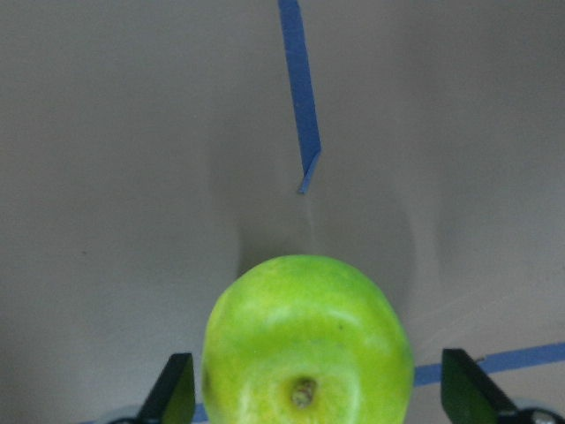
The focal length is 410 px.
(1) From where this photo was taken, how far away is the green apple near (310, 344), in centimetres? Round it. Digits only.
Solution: 14
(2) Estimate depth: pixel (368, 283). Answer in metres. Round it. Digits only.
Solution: 0.18
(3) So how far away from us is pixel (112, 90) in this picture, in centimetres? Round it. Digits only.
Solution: 19
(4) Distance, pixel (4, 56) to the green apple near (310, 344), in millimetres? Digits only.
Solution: 184
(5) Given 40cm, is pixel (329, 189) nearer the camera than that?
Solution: Yes.
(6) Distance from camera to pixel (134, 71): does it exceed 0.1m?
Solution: Yes.
